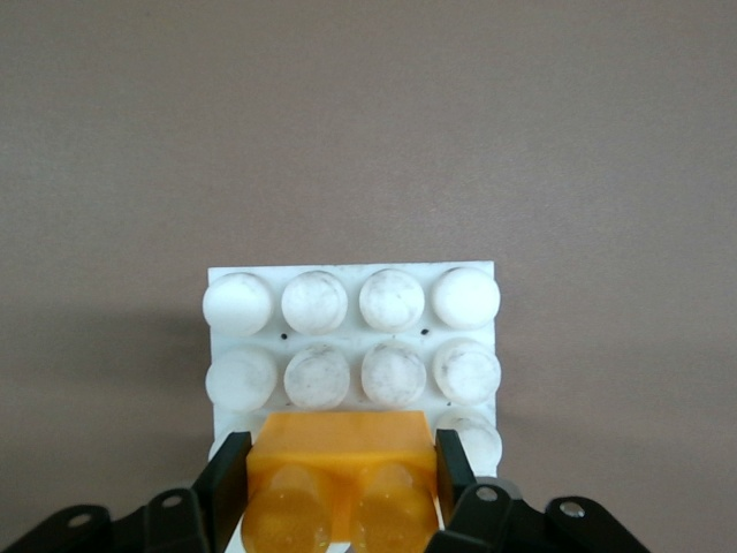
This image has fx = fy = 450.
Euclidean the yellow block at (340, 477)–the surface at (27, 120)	8.0 in
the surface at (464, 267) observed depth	7.5 in
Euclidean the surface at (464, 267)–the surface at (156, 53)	6.5 in
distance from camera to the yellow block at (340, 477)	5.4 in
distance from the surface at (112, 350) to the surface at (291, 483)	4.8 in
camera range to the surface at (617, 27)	8.1 in
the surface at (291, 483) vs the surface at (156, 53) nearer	The surface at (291, 483)
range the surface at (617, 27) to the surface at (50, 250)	11.0 in
